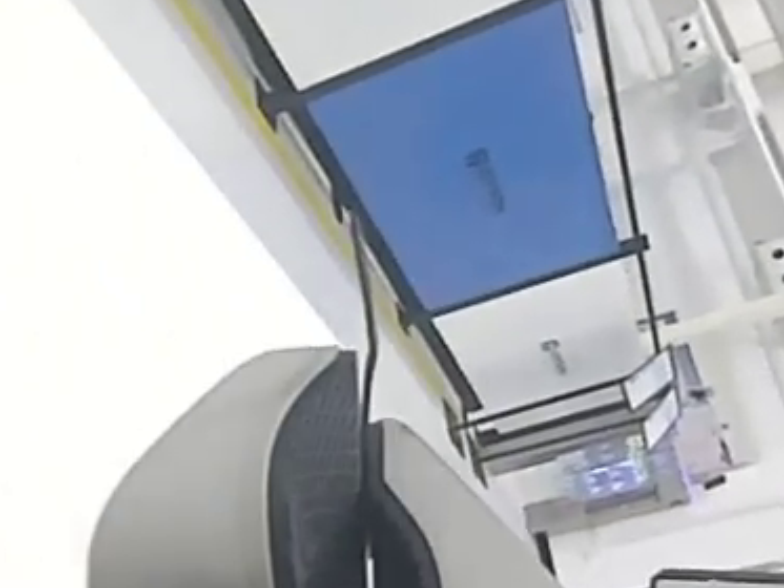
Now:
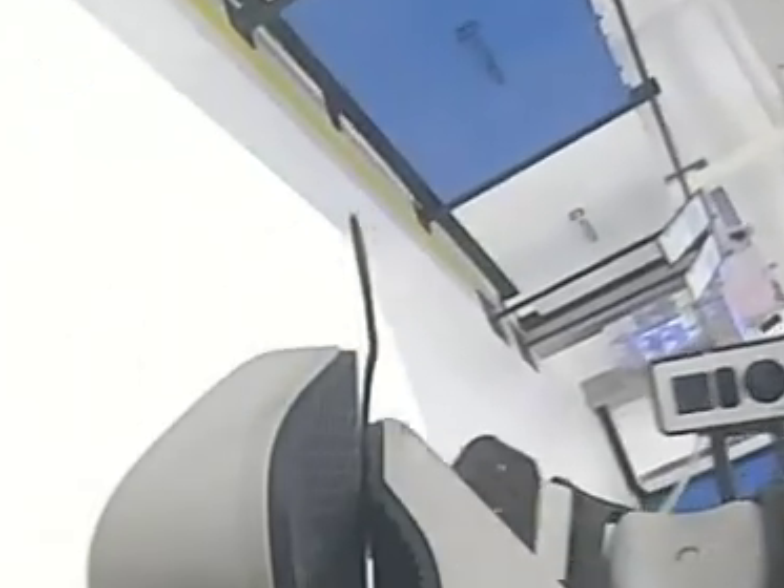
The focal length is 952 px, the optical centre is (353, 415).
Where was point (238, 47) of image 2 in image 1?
[261, 128]
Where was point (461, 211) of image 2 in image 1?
[441, 321]
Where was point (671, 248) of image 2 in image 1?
[634, 395]
